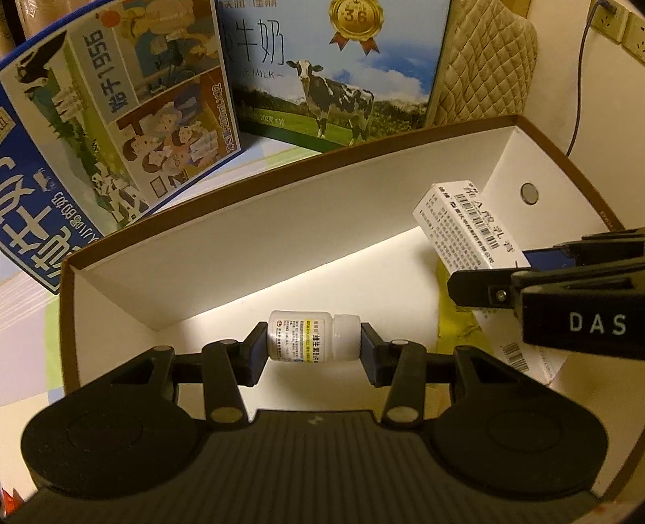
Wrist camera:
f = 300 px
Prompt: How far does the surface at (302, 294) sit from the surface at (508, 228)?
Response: Around 211 millimeters, point to point.

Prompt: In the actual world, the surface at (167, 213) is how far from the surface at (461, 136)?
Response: roughly 192 millimeters

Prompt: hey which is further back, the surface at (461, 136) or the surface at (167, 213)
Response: My answer is the surface at (461, 136).

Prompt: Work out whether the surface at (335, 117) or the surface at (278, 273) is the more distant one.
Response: The surface at (335, 117), I'd say.

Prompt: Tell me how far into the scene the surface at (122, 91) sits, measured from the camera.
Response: It's roughly 178 millimeters from the lens.

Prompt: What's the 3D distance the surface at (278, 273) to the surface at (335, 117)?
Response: I get 167 millimeters.

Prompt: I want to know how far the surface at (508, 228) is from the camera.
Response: Somewhere near 254 millimeters.

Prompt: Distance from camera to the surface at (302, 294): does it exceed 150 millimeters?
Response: Yep.

